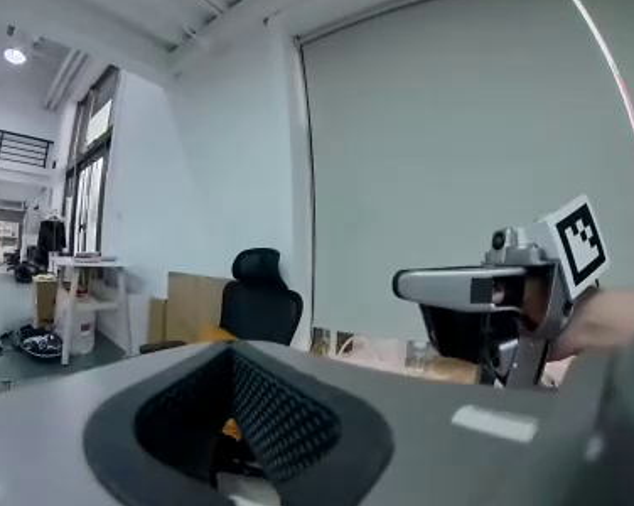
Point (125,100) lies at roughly 2.0 m from the camera.
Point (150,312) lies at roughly 1.7 m from the camera.
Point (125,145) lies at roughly 2.0 m from the camera.
